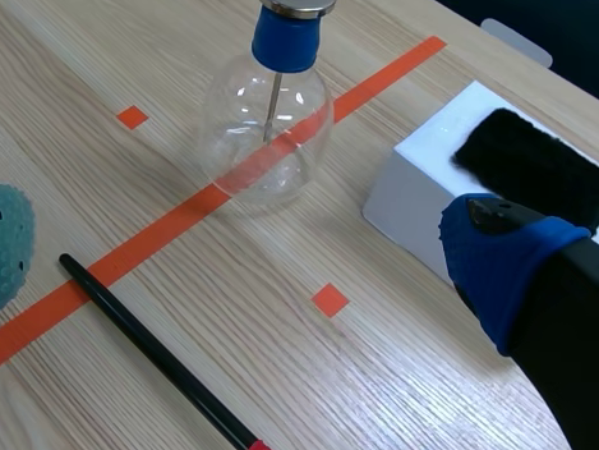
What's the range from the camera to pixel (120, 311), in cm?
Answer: Estimated at 30.7 centimetres.
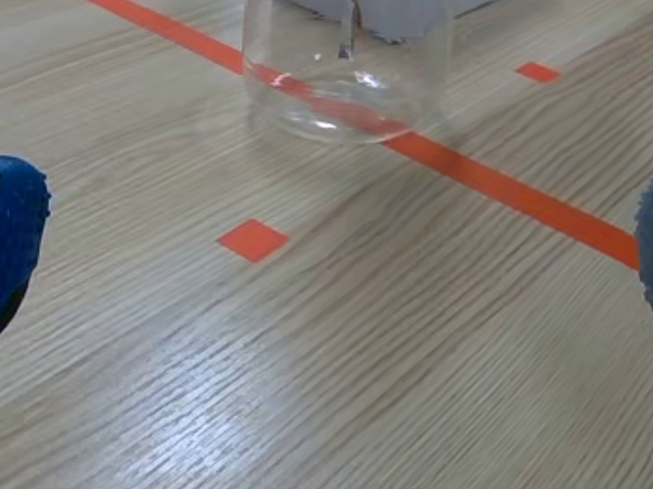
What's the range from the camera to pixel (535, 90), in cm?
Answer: Estimated at 38.8 centimetres.
